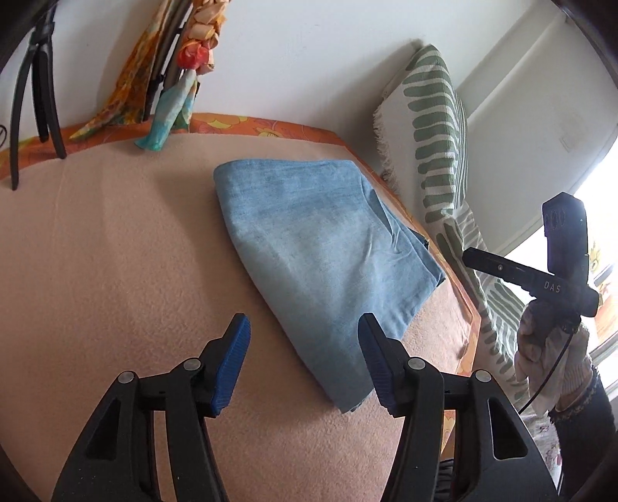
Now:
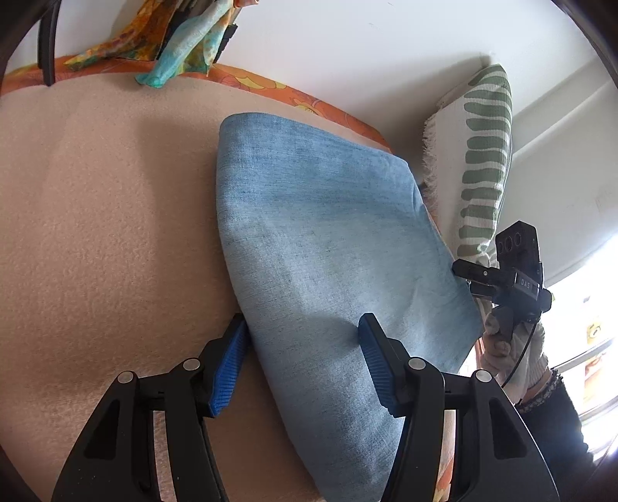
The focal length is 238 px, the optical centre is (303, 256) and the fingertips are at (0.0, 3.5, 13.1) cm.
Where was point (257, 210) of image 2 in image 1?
[251, 223]
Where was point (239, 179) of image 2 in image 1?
[236, 207]
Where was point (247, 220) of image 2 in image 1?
[247, 230]
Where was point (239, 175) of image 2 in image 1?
[235, 204]
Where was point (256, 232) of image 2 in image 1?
[254, 235]
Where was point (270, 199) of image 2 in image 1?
[257, 214]
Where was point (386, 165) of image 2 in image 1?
[333, 169]
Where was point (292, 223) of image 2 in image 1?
[274, 226]
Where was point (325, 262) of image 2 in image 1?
[299, 245]
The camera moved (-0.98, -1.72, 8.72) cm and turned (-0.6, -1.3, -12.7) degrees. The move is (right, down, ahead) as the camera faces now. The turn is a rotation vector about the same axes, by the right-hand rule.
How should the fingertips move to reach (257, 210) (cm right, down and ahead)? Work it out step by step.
Match in image 1: (251, 223)
Lens distortion: small
Without the rotation = (251, 223) rotated by (0.6, 1.3, 12.7) degrees = (265, 211)
Parallax in x = 265 - 257 = 8 px, too small to triangulate
Depth by eye ≈ 13.3 cm
Right of the camera ≈ -2.7 cm
Down from the camera ≈ -2.7 cm
From the fingertips = (right, down, depth) - fingertips = (-2.7, -2.7, 13.3) - (0.0, 3.5, 13.1) = (-2.7, -6.2, 0.2) cm
Between the fingers? no
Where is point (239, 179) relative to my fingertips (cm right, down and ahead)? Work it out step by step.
Match in image 1: (236, 207)
Lens distortion: small
Without the rotation = (236, 207) rotated by (0.6, 1.3, 12.7) degrees = (254, 192)
Parallax in x = 254 - 239 = 15 px
Pixels from centre = 254 - 303 = -49 px
Depth = (focal length · move right - pixels from centre · move ahead) / parallax = (238 · (-0.98) - (-49) · 8.72) / 15 = (-233.24 - (-427.28)) / 15 = 194.04 / 15 = 12.9 cm
Right of the camera ≈ -3.7 cm
Down from the camera ≈ -4.5 cm
From the fingertips = (right, down, depth) - fingertips = (-3.7, -4.5, 12.9) - (0.0, 3.5, 13.1) = (-3.7, -8.0, -0.2) cm
Between the fingers? no
